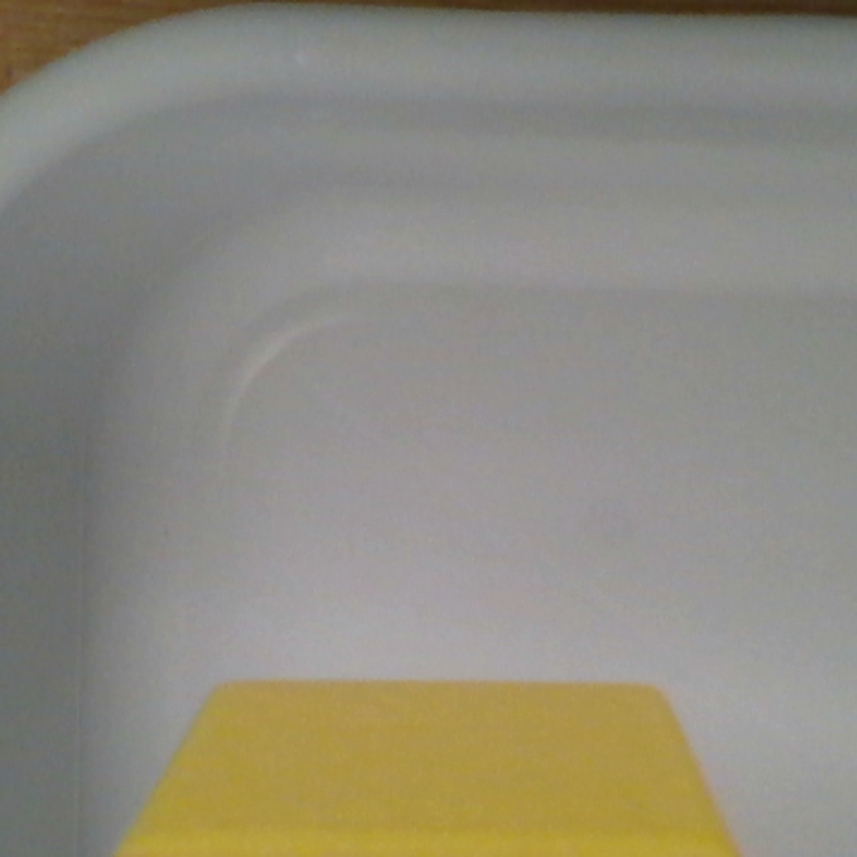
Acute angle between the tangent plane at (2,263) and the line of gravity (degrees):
10°
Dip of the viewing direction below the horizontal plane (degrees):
82°
